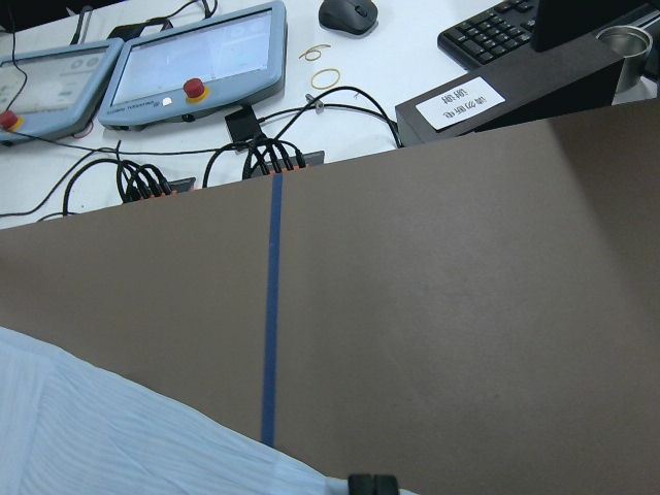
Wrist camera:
Question: Assess if pixel (x=194, y=81) is at a larger distance from the camera than pixel (x=553, y=354).
Answer: Yep

Question: Has pixel (x=455, y=423) got more than 48 cm of space between it and the camera?
Answer: Nope

Question: Farther one, pixel (x=409, y=401) or pixel (x=5, y=155)?
Answer: Pixel (x=5, y=155)

Question: At what distance from the camera does pixel (x=12, y=426) appear?
Answer: 37.4 cm

Question: How far is pixel (x=84, y=71) from where the picture was taken?
Answer: 81.6 cm

Question: Length of the straight line joining pixel (x=409, y=401) and pixel (x=84, y=71)?
Answer: 79.8 cm

